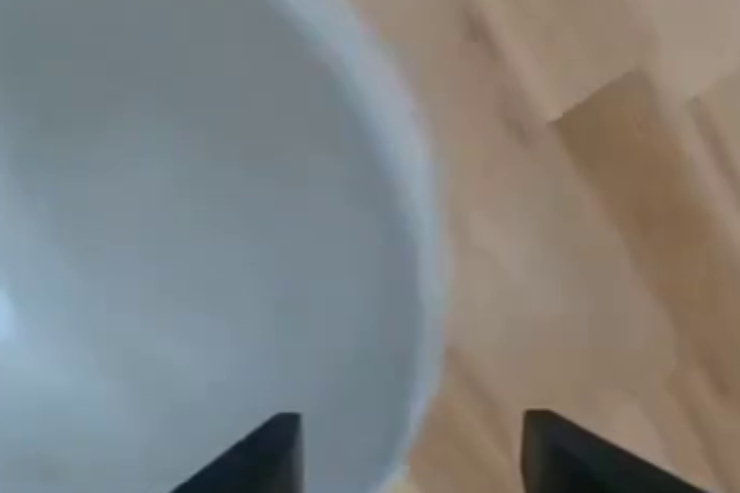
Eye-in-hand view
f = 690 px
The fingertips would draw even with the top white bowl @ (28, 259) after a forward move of 7.2 cm.
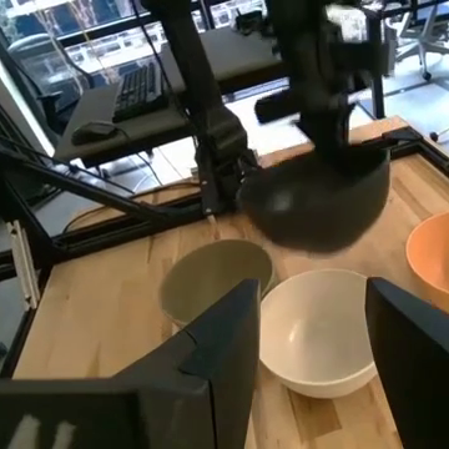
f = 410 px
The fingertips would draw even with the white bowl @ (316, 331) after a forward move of 31.4 cm.
